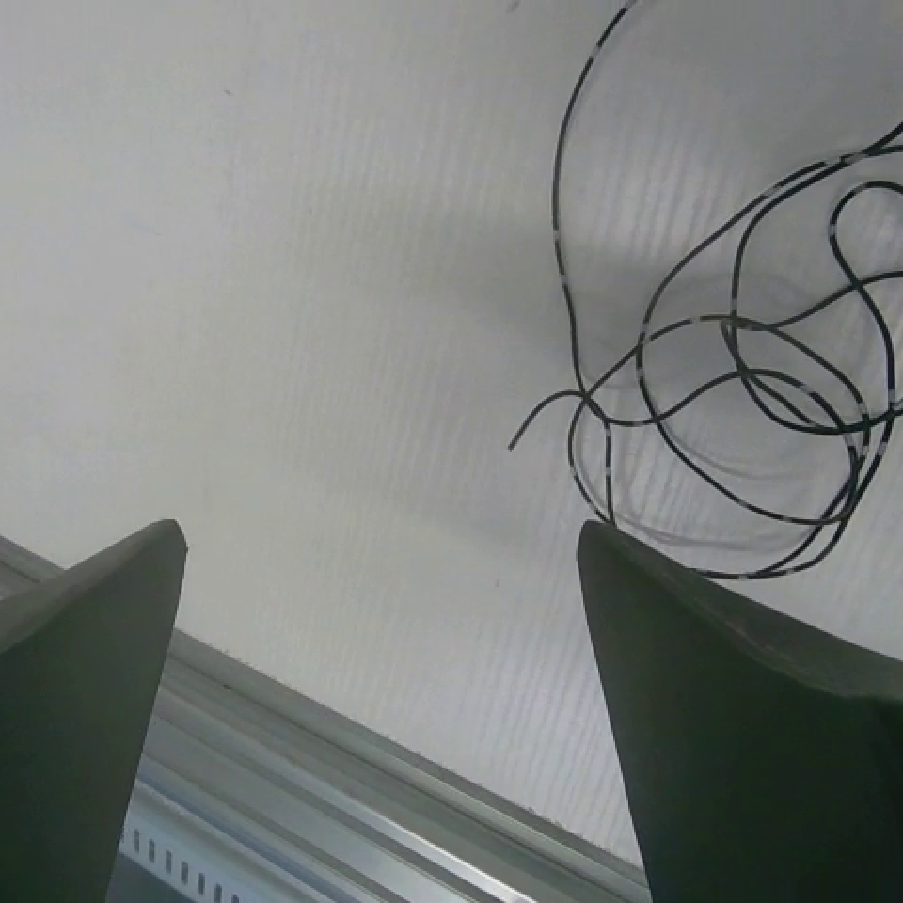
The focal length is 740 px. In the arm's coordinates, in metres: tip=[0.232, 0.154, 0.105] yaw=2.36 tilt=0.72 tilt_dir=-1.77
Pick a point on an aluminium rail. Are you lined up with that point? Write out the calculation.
Aluminium rail: pixel (345, 755)
Where the gripper would land if it went straight down: (512, 435)
Error right in the image ≈ -0.066 m
Error up in the image ≈ -0.149 m
Image right, in the arm's axes = (cos(yaw), sin(yaw)) = (cos(2.36), sin(2.36)) = (-0.710, 0.704)
Image up, in the arm's axes = (-sin(yaw), cos(yaw)) = (-0.704, -0.710)
Move = error right × image right + error up × image up = -0.066 × (-0.710, 0.704) + (-0.149) × (-0.704, -0.710) = (0.152, 0.059) m
Target = tip + move = (0.232, 0.154) + (0.152, 0.059) = (0.384, 0.213) m
Length of the move = √(0.152² + 0.059²) = 0.163 m
Lined up (within 0.02 m)? 0.163 ≥ 0.02, so no
